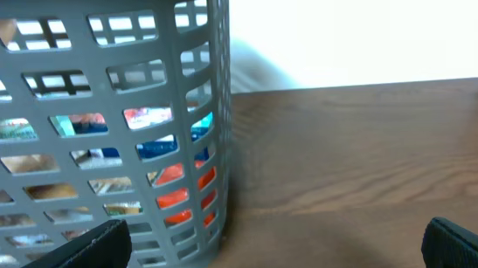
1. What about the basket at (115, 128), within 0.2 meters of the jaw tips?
Yes.
